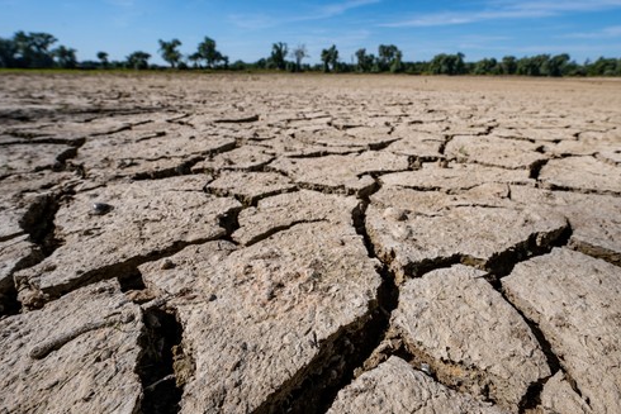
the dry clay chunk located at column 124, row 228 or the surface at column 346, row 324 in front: The surface at column 346, row 324
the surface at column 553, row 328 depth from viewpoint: 445 mm
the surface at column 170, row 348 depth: 412 mm
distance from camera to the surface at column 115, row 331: 417 mm
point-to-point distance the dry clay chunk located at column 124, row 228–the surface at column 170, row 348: 273 mm
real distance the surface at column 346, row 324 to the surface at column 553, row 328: 220 mm
